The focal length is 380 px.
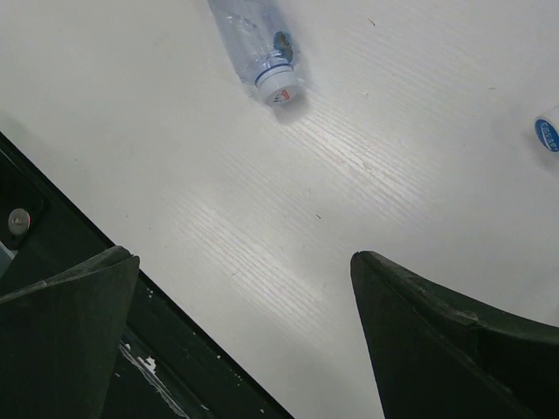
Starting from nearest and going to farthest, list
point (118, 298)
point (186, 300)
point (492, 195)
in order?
point (118, 298), point (492, 195), point (186, 300)

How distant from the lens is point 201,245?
34.3cm

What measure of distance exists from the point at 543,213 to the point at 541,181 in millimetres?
24

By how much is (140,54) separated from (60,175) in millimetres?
153

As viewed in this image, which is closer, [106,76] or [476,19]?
[476,19]

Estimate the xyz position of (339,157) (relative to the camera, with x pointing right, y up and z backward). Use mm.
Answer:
(49, 44, -321)

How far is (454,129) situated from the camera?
0.994 feet

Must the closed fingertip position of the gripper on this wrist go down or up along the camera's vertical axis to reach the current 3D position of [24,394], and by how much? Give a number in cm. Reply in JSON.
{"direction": "down", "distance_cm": 2.0}

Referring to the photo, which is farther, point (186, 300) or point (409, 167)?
point (186, 300)

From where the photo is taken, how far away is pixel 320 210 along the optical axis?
0.321 meters

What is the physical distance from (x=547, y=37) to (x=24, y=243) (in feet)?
1.677

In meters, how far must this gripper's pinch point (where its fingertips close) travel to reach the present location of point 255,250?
0.183

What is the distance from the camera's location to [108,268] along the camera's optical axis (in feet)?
0.380

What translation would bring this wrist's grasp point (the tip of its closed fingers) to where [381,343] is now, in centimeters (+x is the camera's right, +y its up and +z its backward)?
(4.6, -2.4, 3.0)

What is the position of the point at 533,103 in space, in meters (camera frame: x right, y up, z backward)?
(0.187, 0.079, -0.293)

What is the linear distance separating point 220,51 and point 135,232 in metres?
0.191

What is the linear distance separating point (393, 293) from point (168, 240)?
0.278m

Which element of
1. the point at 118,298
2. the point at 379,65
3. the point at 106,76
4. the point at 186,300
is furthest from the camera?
the point at 106,76

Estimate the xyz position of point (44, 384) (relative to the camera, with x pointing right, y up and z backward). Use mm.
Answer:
(-53, -39, -80)

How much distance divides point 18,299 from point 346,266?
25.9 cm

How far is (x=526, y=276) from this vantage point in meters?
0.286

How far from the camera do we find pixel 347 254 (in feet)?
1.031

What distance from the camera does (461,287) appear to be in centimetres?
29.5

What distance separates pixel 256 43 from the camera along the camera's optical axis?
1.122 feet

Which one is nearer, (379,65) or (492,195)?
(492,195)

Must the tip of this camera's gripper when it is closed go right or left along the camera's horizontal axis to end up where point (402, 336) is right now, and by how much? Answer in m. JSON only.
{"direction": "right", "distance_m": 0.048}

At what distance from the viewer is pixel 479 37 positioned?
303mm
